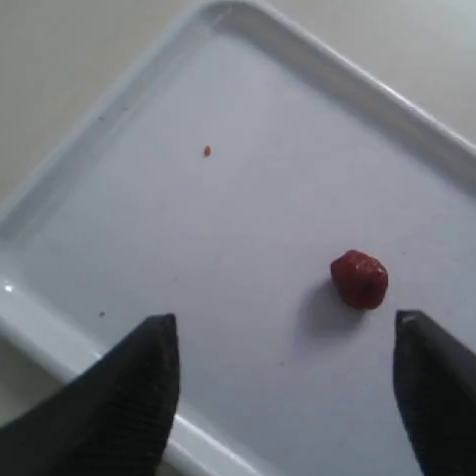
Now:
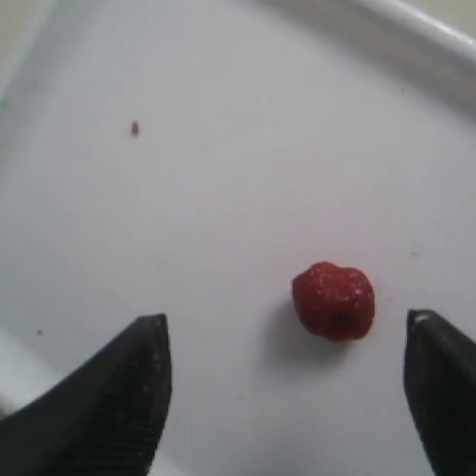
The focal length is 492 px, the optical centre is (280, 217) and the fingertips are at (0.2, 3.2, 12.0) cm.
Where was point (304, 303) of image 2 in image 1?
[340, 279]
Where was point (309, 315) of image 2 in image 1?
[343, 288]
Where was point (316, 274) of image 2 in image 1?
[350, 257]
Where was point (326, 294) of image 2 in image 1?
[357, 271]
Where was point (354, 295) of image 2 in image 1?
[377, 272]
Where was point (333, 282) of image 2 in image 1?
[362, 263]
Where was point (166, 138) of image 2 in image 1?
[231, 160]
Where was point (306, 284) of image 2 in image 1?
[342, 265]
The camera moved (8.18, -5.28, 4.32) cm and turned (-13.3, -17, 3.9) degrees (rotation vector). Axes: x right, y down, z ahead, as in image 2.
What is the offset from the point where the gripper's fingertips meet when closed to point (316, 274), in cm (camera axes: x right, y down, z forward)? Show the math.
Match in image 1: (350, 257)
Lens distortion: small
Without the rotation = (350, 257) rotated by (13.3, 17, -3.9) degrees = (511, 129)
Parallax in x = 511 − 316 = 195 px
Pixels from centre = 511 − 280 = 231 px
Depth = (focal length × move right − pixels from centre × move ahead) ÷ parallax = (492 × 8.18 − 231 × 4.32) ÷ 195 = (4024.56 − 997.92) ÷ 195 = 3026.64 ÷ 195 = 15.5 cm
Right of the camera = (x − centre x) × depth ÷ focal length = (316 − 280) × 15.5 ÷ 492 = 1.1 cm
Down from the camera = (y − centre y) × depth ÷ focal length = (274 − 217) × 15.5 ÷ 492 = 1.8 cm
Offset = (right, down, depth) − fingertips = (1.1, 1.8, 15.5) − (0.2, 3.2, 12.0) = (0.9, -1.4, 3.5) cm
Would the fingertips close on that exact spot? no
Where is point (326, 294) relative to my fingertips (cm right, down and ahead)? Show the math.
Match in image 1: (357, 271)
Lens distortion: small
Without the rotation = (357, 271) rotated by (13.3, 17, -3.9) degrees = (520, 144)
Parallax in x = 520 − 326 = 194 px
Pixels from centre = 520 − 280 = 240 px
Depth = (focal length × move right − pixels from centre × move ahead) ÷ parallax = (492 × 8.18 − 240 × 4.32) ÷ 194 = (4024.56 − 1036.8) ÷ 194 = 2987.76 ÷ 194 = 15.4 cm
Right of the camera = (x − centre x) × depth ÷ focal length = (326 − 280) × 15.4 ÷ 492 = 1.4 cm
Down from the camera = (y − centre y) × depth ÷ focal length = (294 − 217) × 15.4 ÷ 492 = 2.4 cm
Offset = (right, down, depth) − fingertips = (1.4, 2.4, 15.4) − (0.2, 3.2, 12.0) = (1.2, -0.8, 3.4) cm
Would the fingertips close on that exact spot? no
